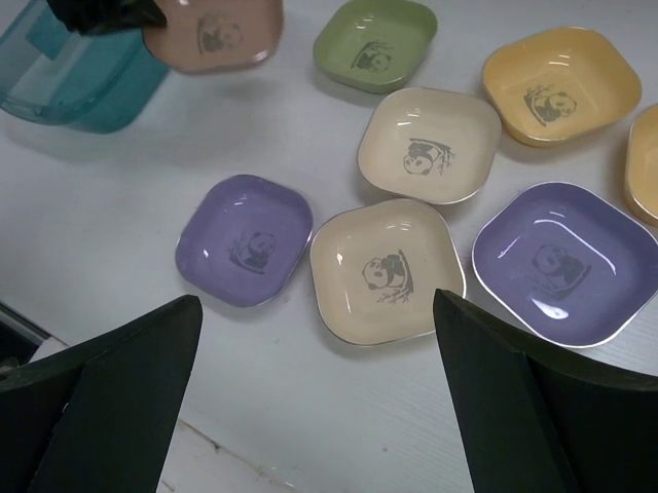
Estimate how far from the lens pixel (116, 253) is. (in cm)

about 51.2 cm

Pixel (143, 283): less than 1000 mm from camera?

yes

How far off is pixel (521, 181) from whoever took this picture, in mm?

about 440 mm

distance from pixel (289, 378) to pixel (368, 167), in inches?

about 9.8 in

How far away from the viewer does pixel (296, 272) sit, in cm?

about 45.2 cm

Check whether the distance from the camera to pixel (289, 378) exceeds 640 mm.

no

